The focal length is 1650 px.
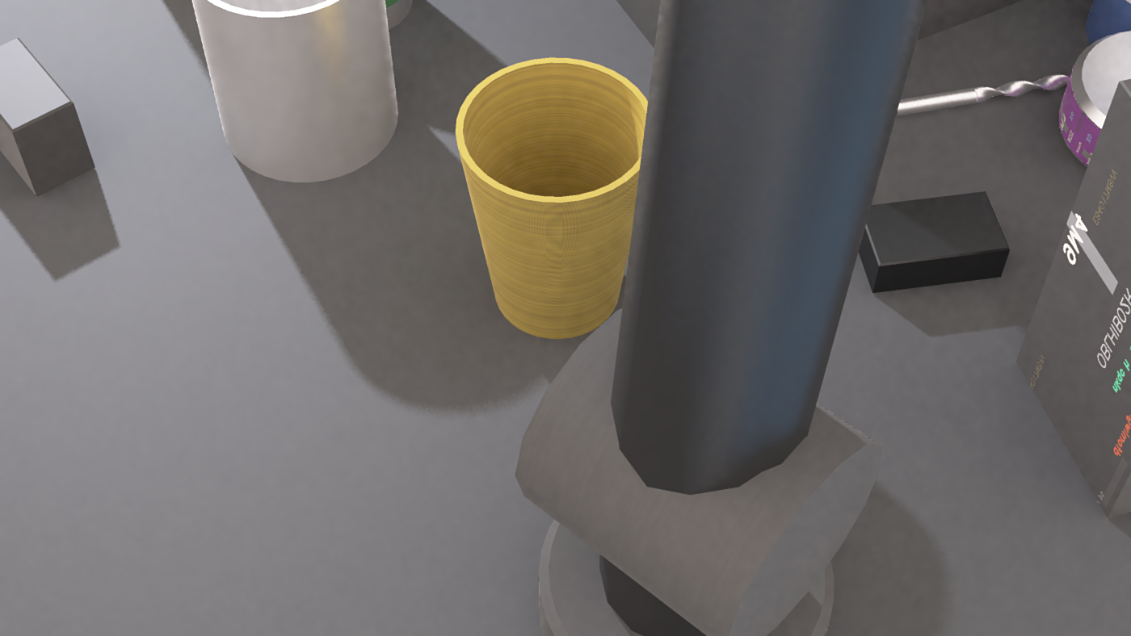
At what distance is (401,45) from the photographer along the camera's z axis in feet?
2.83

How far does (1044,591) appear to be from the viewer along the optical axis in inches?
26.30

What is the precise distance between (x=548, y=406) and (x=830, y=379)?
21.4 centimetres

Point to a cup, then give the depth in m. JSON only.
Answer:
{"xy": [553, 154], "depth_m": 0.738}

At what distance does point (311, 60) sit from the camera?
29.26 inches

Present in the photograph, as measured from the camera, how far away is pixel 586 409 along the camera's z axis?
0.55 m

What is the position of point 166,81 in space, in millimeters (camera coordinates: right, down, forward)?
(-206, -122, 847)

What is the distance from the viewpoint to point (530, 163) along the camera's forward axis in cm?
73.9

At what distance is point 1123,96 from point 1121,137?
0.053ft

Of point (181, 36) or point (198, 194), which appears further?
point (181, 36)

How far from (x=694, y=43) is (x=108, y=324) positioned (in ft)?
1.40

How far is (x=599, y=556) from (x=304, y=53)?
10.66 inches

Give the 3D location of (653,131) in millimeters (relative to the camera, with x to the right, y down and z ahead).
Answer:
(24, -51, 447)

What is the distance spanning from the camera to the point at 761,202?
0.43 meters

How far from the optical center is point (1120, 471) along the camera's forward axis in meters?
0.67

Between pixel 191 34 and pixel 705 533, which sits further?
pixel 191 34

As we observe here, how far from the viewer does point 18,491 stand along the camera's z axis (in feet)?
2.29

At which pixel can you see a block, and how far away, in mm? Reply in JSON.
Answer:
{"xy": [38, 123], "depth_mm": 768}

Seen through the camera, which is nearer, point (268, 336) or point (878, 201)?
point (268, 336)
